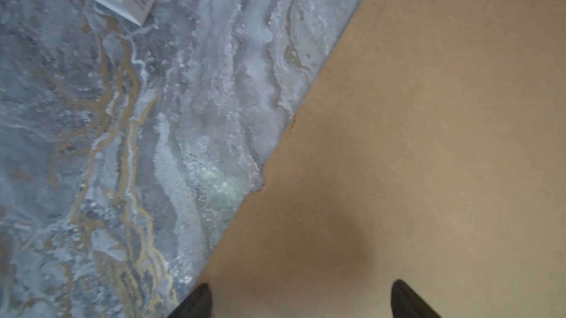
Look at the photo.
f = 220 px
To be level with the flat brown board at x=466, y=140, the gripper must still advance 0.050 m.
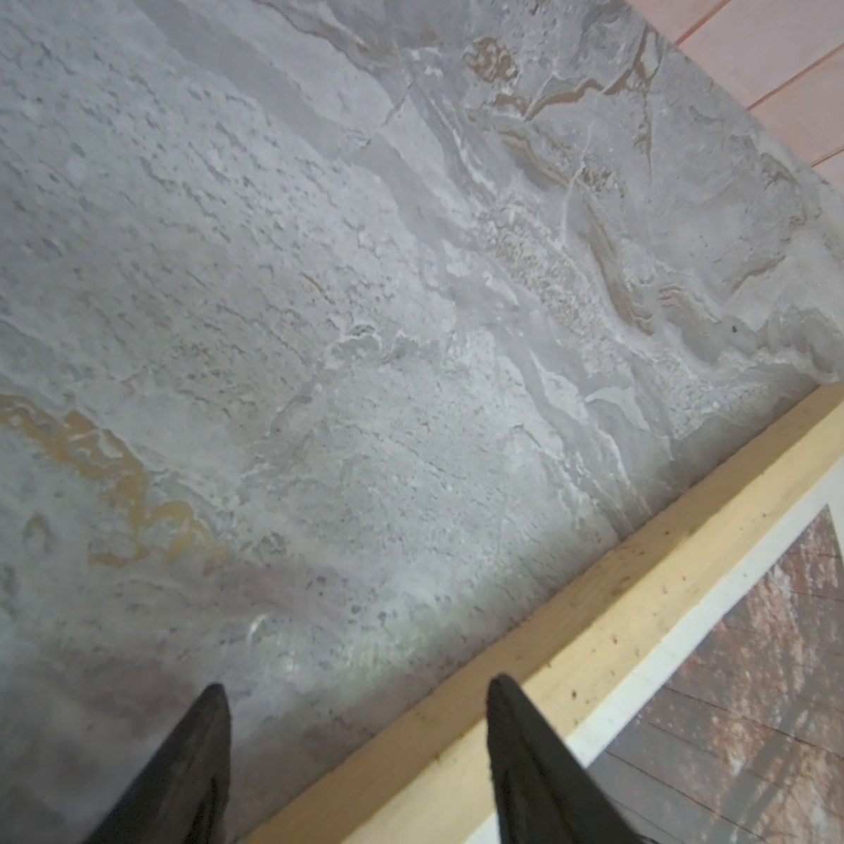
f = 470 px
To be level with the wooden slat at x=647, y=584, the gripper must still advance 0.050 m.
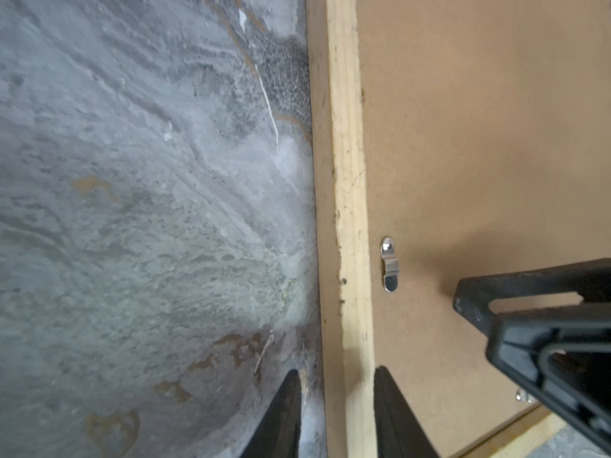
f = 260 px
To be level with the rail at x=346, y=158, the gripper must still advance 0.041 m.
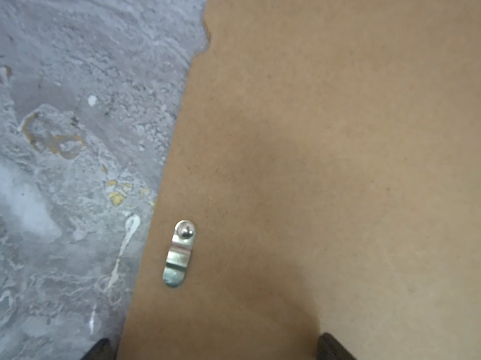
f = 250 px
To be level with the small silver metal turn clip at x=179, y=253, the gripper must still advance 0.014 m.
